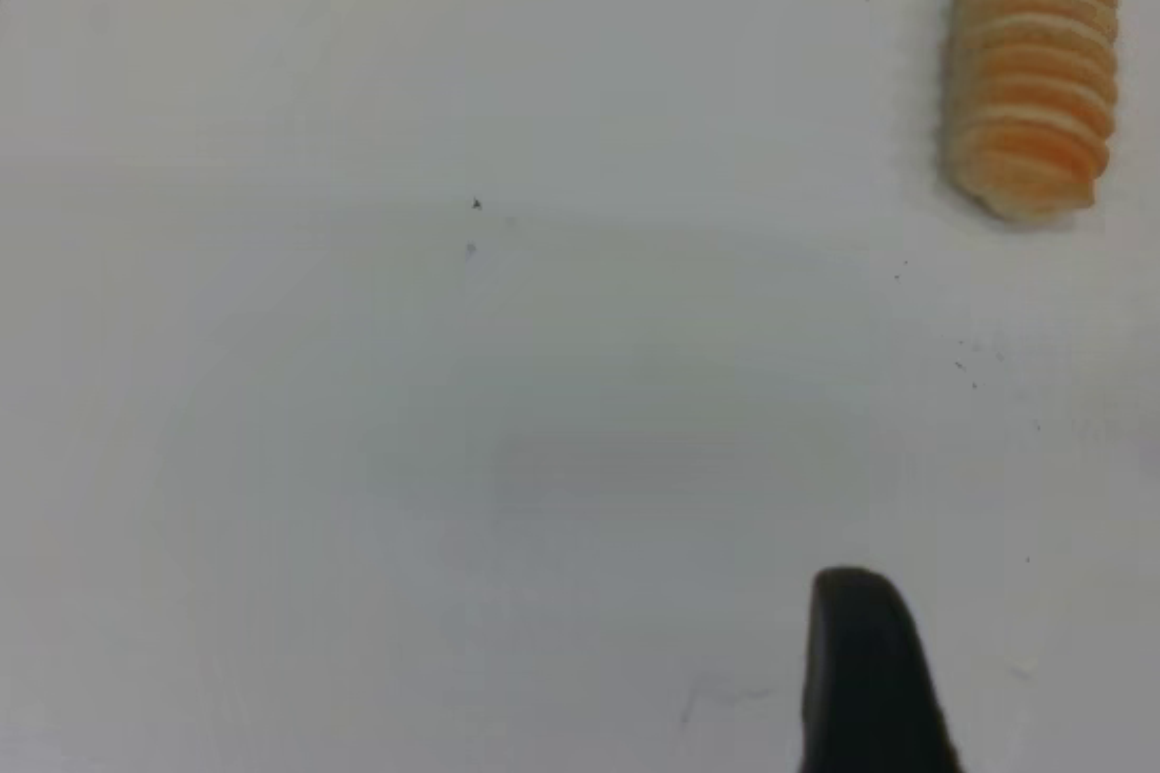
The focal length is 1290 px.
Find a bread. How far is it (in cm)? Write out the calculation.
Pixel: (1032, 93)
Endpoints: (951, 57), (1115, 68)
Apparent size = √((1115 − 951)² + (68 − 57)²) = 164 px
Actual size ≈ 6.2 cm
Distance from the camera = focal length × actual size ÷ apparent size = 1290 × 6.2 ÷ 164 = 48.8 cm
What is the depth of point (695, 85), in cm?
53.0
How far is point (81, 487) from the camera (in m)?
0.445
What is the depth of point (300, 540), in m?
0.438
